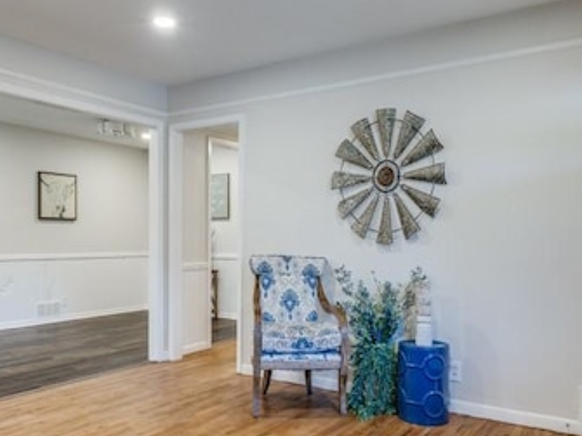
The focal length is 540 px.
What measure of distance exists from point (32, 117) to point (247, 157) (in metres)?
3.05

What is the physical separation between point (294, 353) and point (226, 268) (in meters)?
4.09

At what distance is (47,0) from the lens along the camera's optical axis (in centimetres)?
310

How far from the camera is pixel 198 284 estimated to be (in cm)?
522

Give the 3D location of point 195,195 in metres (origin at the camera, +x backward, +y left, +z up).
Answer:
(-5.22, 0.96, 0.21)

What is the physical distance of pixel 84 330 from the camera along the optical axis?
20.4 ft

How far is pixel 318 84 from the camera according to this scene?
13.7ft

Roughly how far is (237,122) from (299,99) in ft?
2.04

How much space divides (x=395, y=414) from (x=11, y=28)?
3593mm

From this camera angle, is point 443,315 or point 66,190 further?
point 66,190

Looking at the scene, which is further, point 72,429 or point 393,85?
point 393,85

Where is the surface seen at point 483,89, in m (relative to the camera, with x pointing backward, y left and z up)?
(-3.56, -1.21, 0.81)

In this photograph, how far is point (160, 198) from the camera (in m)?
4.86

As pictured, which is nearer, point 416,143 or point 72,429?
point 72,429

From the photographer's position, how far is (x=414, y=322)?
3.63 m

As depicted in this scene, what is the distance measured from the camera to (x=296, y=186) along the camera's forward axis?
4.26 metres

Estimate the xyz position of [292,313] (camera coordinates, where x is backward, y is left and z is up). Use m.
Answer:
(-3.86, 0.00, -0.70)

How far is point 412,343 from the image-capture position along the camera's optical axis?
3.48m

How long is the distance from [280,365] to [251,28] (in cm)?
224

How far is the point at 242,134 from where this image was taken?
14.8 feet

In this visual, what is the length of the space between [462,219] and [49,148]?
546cm

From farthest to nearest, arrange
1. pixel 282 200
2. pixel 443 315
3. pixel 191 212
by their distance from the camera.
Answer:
pixel 191 212 > pixel 282 200 > pixel 443 315

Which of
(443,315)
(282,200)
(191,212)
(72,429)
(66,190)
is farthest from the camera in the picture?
(66,190)
